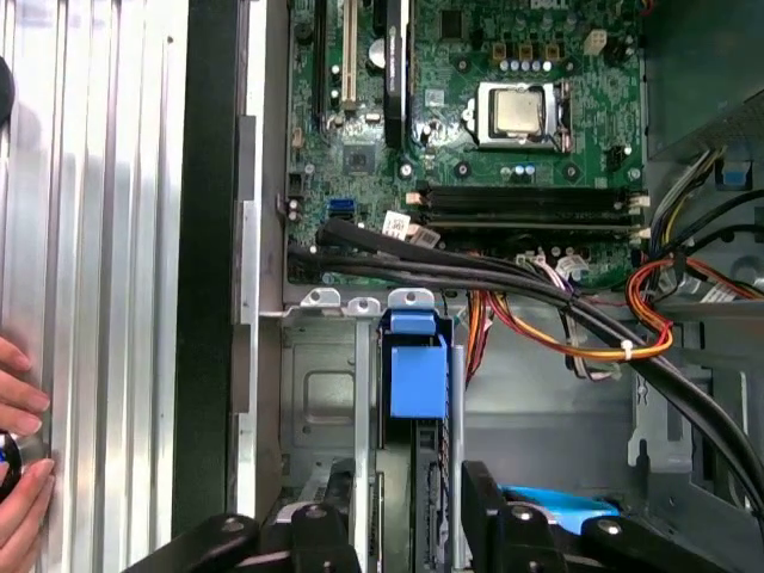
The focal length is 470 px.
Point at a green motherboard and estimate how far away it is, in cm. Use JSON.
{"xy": [466, 42], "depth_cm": 33.1}
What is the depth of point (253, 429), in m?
0.169
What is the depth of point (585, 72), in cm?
33.0
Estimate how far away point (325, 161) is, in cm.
32.6
